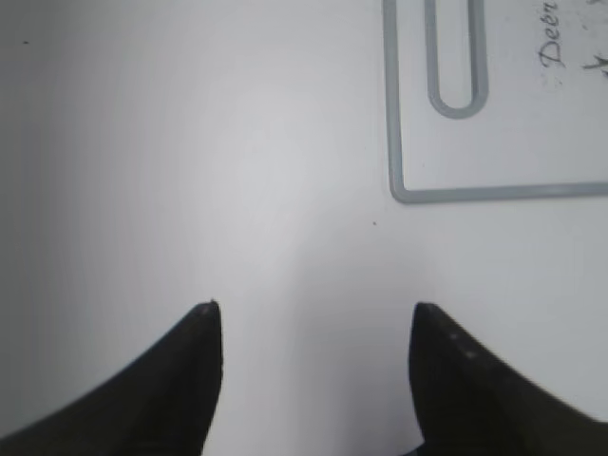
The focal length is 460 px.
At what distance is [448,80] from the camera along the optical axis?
31.7 centimetres

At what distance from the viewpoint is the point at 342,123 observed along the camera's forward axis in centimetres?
32.1

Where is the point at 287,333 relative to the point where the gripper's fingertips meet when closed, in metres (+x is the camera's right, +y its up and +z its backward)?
(-0.015, -0.047, -0.191)

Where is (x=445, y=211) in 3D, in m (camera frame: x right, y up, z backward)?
(0.093, 0.002, -0.315)

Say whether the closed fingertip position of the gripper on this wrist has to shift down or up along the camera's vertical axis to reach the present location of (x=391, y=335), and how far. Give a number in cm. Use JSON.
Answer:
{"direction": "down", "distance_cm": 4.8}

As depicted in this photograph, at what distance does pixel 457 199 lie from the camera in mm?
314

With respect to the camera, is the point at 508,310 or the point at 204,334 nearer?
the point at 204,334

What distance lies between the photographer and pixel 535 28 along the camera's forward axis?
316mm

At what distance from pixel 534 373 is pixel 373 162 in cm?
17.2

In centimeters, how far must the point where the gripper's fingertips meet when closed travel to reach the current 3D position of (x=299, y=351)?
19.9

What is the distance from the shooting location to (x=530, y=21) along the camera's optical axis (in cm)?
31.6

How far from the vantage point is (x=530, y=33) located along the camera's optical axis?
31.6cm

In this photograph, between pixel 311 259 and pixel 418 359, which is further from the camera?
pixel 311 259

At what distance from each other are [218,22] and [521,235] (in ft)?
0.830

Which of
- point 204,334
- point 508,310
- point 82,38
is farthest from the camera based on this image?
point 82,38

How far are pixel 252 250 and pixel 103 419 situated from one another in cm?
24.7

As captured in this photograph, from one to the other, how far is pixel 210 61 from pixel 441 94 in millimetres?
160

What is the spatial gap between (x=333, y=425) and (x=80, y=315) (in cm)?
18.3

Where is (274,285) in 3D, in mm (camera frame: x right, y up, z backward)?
(-22, -48, -314)

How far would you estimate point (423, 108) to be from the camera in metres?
0.314

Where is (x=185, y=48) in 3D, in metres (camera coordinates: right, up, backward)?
(-0.084, 0.116, -0.327)

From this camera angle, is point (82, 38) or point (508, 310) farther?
point (82, 38)

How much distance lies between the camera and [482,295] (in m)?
0.310

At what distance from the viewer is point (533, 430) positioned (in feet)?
0.220

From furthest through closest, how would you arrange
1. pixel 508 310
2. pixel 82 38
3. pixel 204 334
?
1. pixel 82 38
2. pixel 508 310
3. pixel 204 334

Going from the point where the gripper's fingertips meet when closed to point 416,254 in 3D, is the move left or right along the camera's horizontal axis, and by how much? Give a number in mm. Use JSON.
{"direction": "right", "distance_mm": 72}

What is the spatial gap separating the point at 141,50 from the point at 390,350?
0.267 metres
